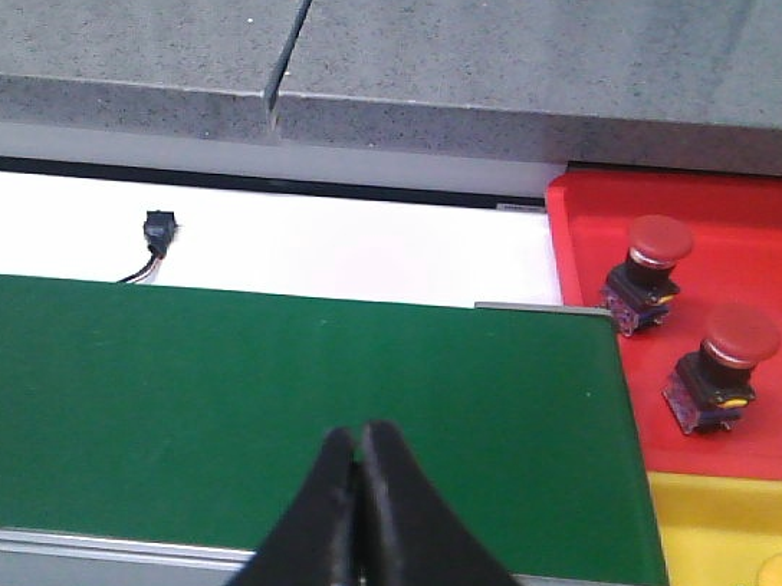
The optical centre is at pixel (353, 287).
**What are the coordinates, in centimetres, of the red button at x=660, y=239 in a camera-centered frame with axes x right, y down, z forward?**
(18.3, -2.9, 42.5)

